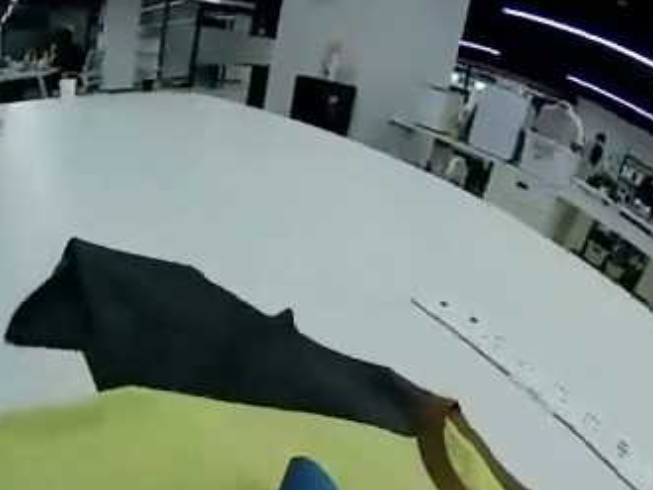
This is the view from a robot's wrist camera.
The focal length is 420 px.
Which is closer to where the photo was taken from, the spot at pixel (546, 122) or the spot at pixel (60, 120)? the spot at pixel (60, 120)
Which is closer to where the photo was taken from, the spot at pixel (56, 417) or the spot at pixel (517, 316)? the spot at pixel (56, 417)
Which is closer to where the photo was taken from, the spot at pixel (217, 112) or the spot at pixel (58, 112)? the spot at pixel (58, 112)
Guess how far the spot at pixel (451, 139) is from the lens. ~2.399 meters
How much distance lies between the spot at pixel (517, 316) and the spot at pixel (56, 417), point to point? ~0.458 meters
How far off is the spot at pixel (58, 112) from the spot at pixel (451, 139)? ~2.060 meters
